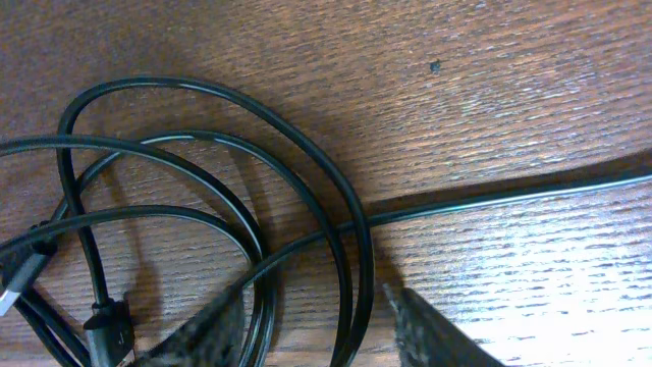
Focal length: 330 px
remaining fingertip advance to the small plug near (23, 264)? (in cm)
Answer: Approximately 1.7 centimeters
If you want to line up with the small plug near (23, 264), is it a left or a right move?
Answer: Left
